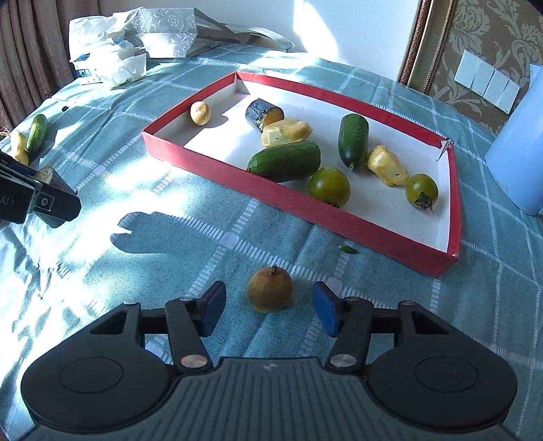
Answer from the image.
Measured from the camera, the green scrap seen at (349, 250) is 8 inches away.
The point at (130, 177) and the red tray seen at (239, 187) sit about 5 inches from each other.
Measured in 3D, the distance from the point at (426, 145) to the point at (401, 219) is 5 inches.
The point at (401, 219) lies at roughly 8 inches from the camera.
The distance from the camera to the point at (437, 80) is 17 inches.
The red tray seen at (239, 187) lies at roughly 8 inches from the camera.
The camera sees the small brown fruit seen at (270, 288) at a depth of 6 inches.
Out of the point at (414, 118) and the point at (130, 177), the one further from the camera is the point at (414, 118).
